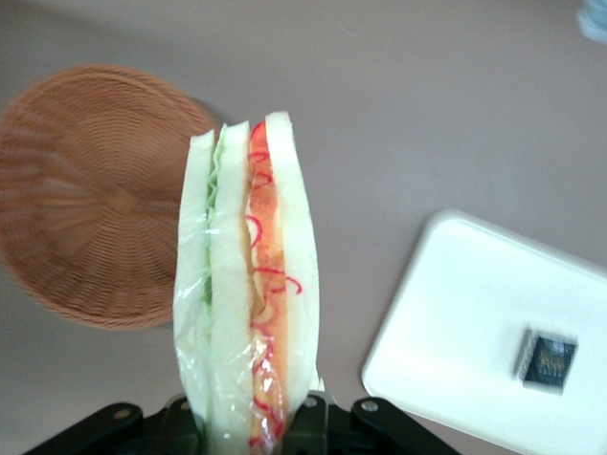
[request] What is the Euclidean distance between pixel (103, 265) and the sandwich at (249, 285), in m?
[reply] The segment joining pixel (103, 265) and the sandwich at (249, 285) has a length of 0.415 meters.
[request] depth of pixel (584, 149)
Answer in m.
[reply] Judging by eye, pixel (584, 149) is 0.451 meters from the camera.
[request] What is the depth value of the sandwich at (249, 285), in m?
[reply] From the lens, the sandwich at (249, 285) is about 0.114 meters away.
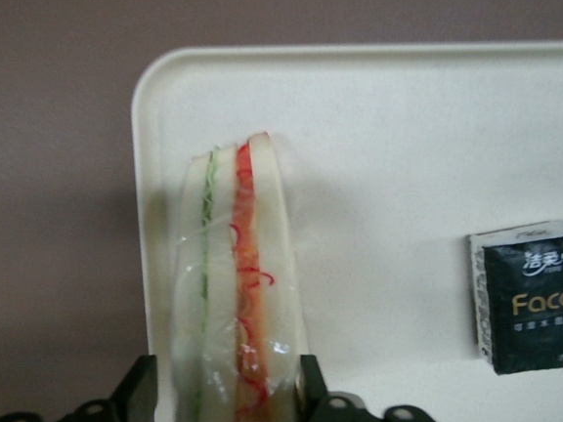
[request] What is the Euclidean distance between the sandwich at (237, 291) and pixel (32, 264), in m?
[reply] The segment joining the sandwich at (237, 291) and pixel (32, 264) has a length of 0.157 meters.
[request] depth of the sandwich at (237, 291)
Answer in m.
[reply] Judging by eye, the sandwich at (237, 291) is 0.147 meters from the camera.
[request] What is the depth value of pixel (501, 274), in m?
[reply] From the lens, pixel (501, 274) is about 0.205 meters away.
